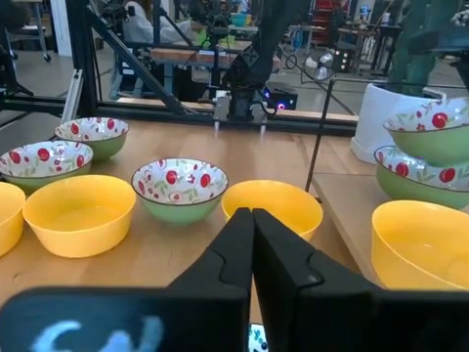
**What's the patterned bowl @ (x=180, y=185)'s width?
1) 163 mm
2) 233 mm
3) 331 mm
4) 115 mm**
4) 115 mm

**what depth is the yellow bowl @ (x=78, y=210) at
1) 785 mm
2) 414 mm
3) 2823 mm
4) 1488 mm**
2) 414 mm

